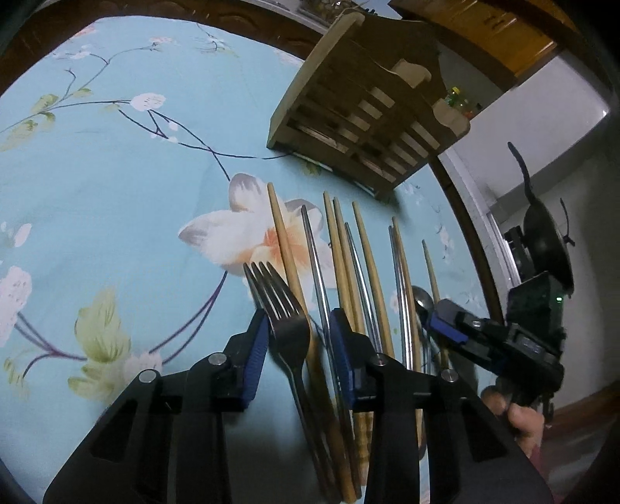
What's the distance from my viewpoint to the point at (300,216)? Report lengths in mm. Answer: 175 millimetres
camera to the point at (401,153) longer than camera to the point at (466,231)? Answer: no
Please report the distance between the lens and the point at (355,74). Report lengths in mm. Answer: 131 millimetres
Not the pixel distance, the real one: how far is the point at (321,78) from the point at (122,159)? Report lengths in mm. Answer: 146 millimetres
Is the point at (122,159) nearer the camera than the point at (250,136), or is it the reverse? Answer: the point at (122,159)
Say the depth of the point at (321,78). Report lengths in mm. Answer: 136 millimetres
